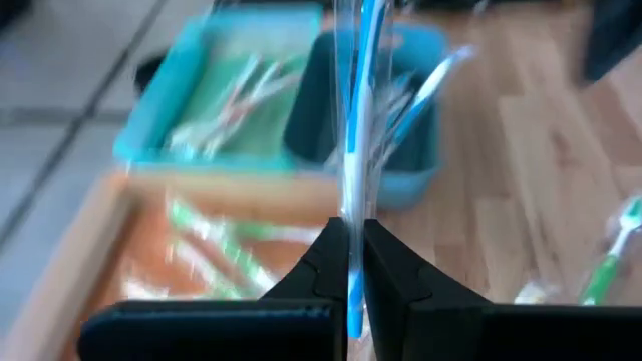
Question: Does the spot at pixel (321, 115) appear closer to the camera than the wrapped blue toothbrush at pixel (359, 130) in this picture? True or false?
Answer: False.

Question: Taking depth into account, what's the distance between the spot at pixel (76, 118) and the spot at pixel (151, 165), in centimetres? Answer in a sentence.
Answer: The estimated distance from the spot at pixel (151, 165) to the spot at pixel (76, 118) is 194.6 centimetres.

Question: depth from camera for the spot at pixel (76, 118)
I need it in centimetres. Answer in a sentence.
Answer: The spot at pixel (76, 118) is at a depth of 179.7 centimetres.

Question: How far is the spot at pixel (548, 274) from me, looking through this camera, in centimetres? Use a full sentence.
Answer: The distance between the camera and the spot at pixel (548, 274) comes out to 27.7 centimetres.

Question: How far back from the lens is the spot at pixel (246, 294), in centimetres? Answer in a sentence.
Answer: The spot at pixel (246, 294) lies at roughly 27.8 centimetres from the camera.

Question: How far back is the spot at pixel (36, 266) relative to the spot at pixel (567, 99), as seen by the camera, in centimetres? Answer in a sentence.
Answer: Compared with the spot at pixel (567, 99), the spot at pixel (36, 266) is farther from the lens by 92.1 centimetres.

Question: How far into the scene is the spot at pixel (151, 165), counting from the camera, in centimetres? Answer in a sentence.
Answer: The spot at pixel (151, 165) lies at roughly 31.4 centimetres from the camera.

